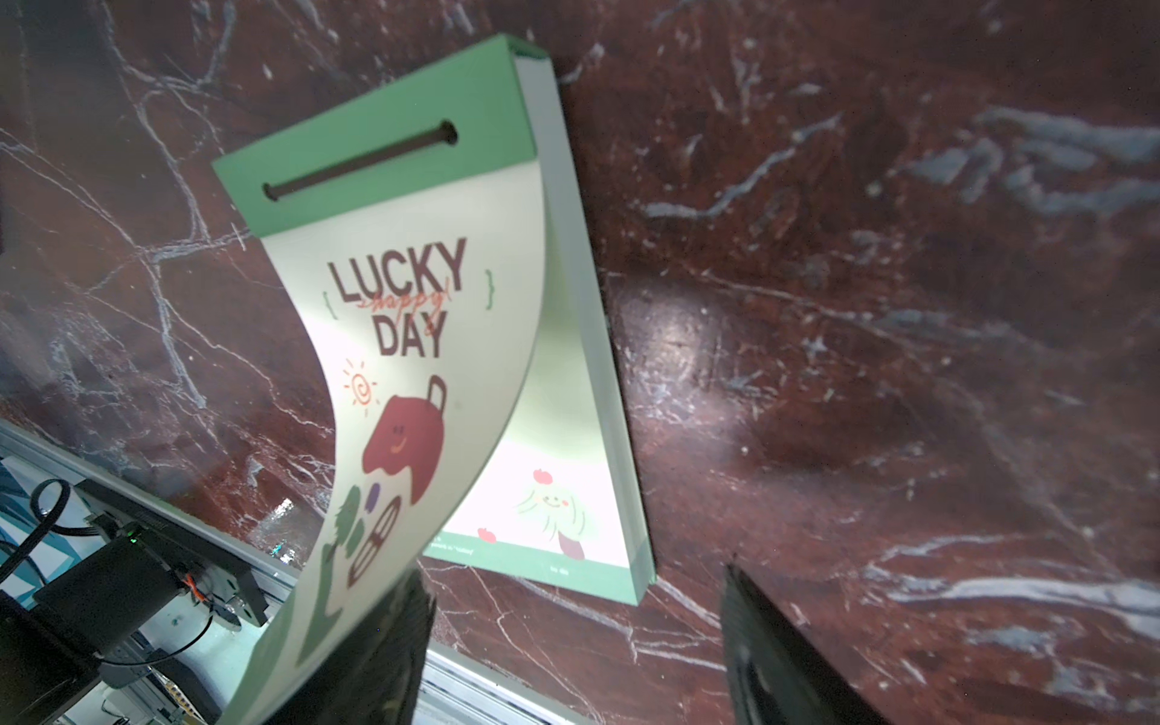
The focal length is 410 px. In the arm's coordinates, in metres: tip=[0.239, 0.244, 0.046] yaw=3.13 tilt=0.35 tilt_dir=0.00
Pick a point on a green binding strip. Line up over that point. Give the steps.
Green binding strip: at (465, 92)
Going straight down, the gripper lands at: (603, 509)
Gap right in the image ≈ -0.027 m
Gap up in the image ≈ 0.096 m
Image right, in the arm's axes = (cos(yaw), sin(yaw)) = (cos(3.13), sin(3.13)) = (-1.000, 0.012)
Image up, in the arm's axes = (-sin(yaw), cos(yaw)) = (-0.012, -1.000)
Move = gap right × image right + gap up × image up = -0.027 × (-1.000, 0.012) + 0.096 × (-0.012, -1.000) = (0.026, -0.096) m
Target = tip + move = (0.239, 0.244) + (0.026, -0.096) = (0.265, 0.148) m
Length of the move = √(0.026² + (-0.096)²) = 0.099 m
Lined up already (within 0.02 m)? 0.099 ≥ 0.02, so no
